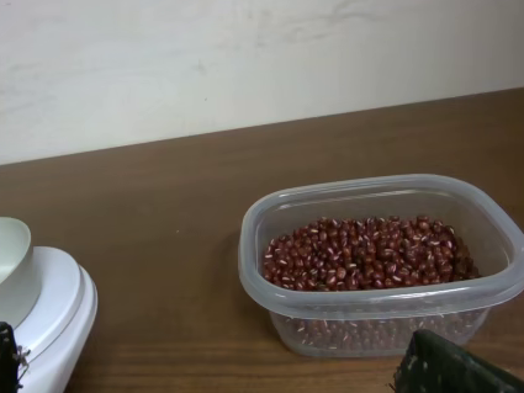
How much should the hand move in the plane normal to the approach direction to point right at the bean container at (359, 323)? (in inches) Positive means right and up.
3.1, -3.2
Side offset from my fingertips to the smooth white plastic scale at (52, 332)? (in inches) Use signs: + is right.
-4.5
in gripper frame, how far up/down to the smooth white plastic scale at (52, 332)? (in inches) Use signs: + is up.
-5.0
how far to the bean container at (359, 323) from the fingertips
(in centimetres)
15.2
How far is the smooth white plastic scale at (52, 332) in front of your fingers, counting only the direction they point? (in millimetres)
141
